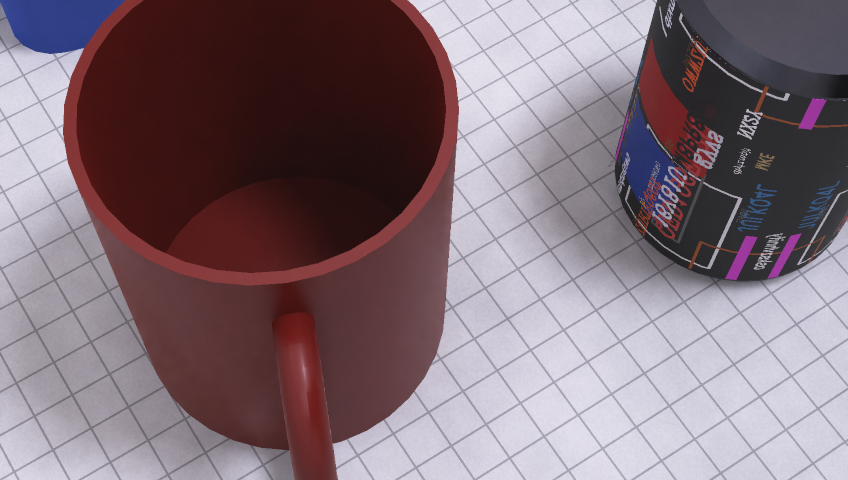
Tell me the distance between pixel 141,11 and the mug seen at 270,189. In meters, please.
0.107

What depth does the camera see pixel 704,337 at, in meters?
0.417

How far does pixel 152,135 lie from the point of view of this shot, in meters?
0.377

